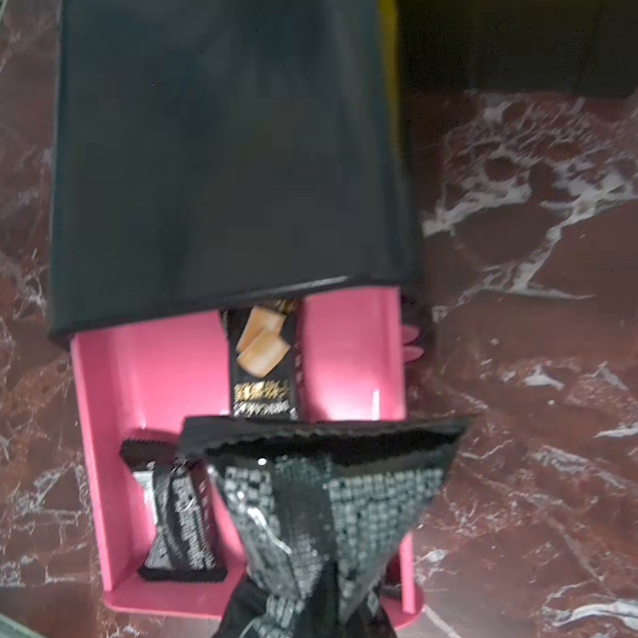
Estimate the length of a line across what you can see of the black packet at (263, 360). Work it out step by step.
Physical size ≈ 3.8 cm
Edge pixels: (229, 360), (299, 360)
Size in pixels = 299 - 229 = 70 px
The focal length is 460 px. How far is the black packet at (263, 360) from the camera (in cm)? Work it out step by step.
Distance = focal length × physical size / size in pixels = 460 × 3.8 / 70 = 25.0 cm
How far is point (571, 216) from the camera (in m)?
0.344
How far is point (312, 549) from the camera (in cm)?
8.4
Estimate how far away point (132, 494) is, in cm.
27.2
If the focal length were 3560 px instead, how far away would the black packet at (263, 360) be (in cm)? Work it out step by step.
Distance = focal length × physical size / size in pixels = 3560 × 3.8 / 70 = 193.3 cm
